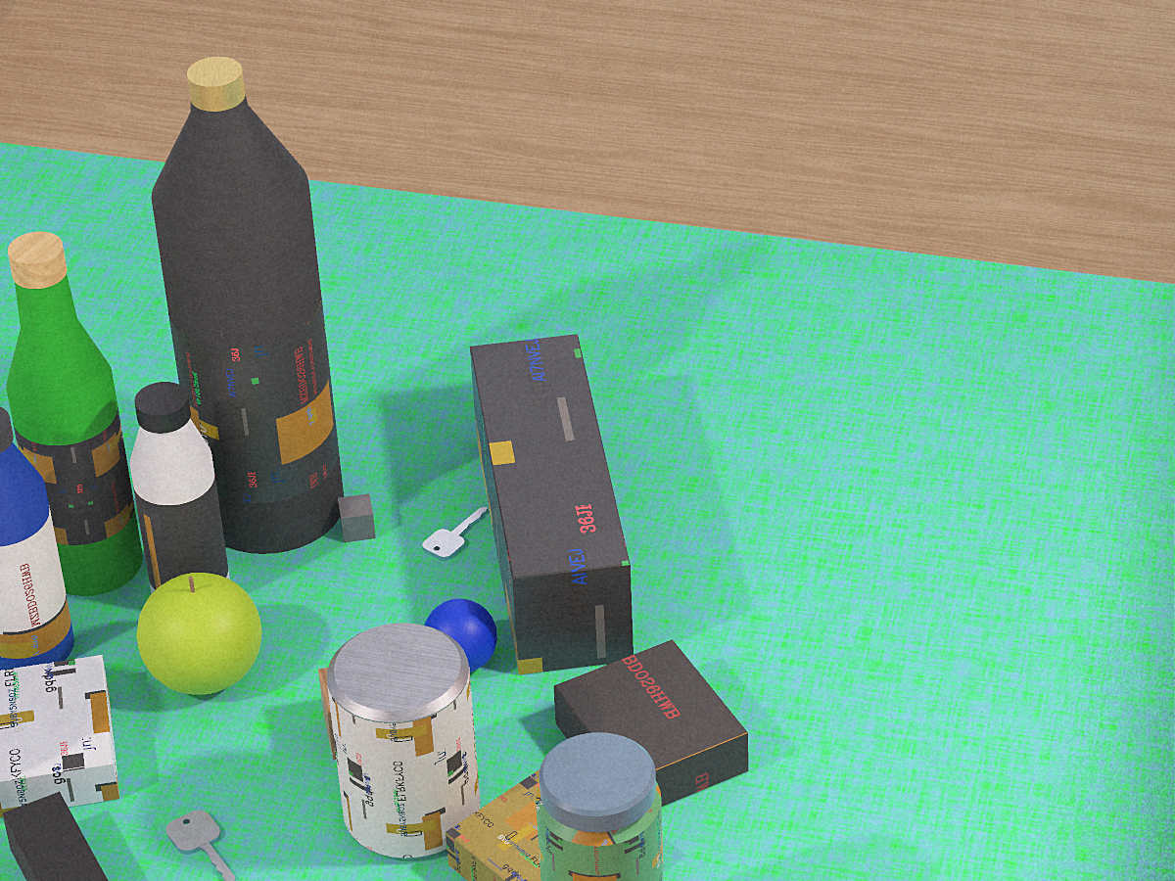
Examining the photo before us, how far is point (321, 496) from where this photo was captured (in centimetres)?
185.6

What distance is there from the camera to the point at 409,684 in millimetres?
1614

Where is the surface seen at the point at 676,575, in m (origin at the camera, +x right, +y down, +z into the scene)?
(0.052, 0.079, 1.835)

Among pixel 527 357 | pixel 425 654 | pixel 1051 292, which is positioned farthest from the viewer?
pixel 1051 292

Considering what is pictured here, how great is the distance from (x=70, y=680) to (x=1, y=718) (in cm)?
4.5

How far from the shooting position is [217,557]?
1.807m

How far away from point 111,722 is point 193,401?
0.194 metres

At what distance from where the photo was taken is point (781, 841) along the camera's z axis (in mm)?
1670

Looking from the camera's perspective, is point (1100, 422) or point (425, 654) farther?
point (1100, 422)

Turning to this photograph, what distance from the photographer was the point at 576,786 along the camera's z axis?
1503mm

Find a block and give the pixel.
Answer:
(356,518)

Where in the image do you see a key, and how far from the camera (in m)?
(450, 539), 1.861 m

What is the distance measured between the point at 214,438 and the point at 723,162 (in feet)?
5.076

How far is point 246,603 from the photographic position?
1.752 metres

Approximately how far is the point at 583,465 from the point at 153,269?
426 mm

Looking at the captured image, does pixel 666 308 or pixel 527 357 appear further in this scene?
pixel 666 308

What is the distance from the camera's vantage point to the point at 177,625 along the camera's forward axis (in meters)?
1.731

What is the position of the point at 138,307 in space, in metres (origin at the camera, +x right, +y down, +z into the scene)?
(-0.294, -0.087, 2.055)

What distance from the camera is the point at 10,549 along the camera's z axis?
1.727 metres
